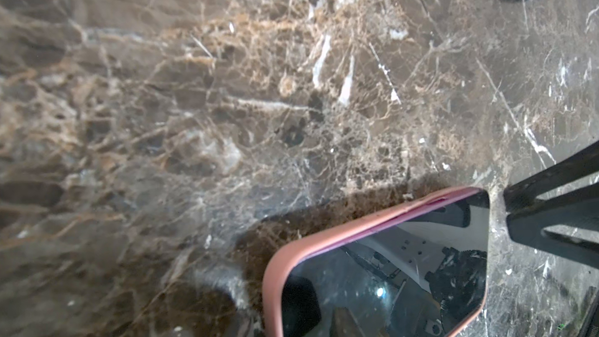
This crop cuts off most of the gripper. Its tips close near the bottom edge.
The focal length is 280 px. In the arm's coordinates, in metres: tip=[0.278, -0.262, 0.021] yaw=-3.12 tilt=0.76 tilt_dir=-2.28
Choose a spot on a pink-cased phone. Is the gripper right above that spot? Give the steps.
Pink-cased phone: at (302, 248)
Spot straight below the gripper: (289, 329)
Offset right in the image: about 0.004 m
Offset up in the image: about 0.025 m
Image right, in the arm's axes = (cos(yaw), sin(yaw)) = (cos(-3.12), sin(-3.12)) = (-1.000, -0.022)
Image up, in the arm's axes = (-sin(yaw), cos(yaw)) = (0.022, -1.000)
Move = offset right * image right + offset up * image up = 0.004 * (-1.000, -0.022) + 0.025 * (0.022, -1.000) = (-0.003, -0.025) m
Target = tip + move = (0.278, -0.262) + (-0.003, -0.025) = (0.275, -0.287) m
Length of the move = sqrt((-0.003)^2 + (-0.025)^2) = 0.025 m
Lined up (within 0.02 m)? 0.025 >= 0.02, so no
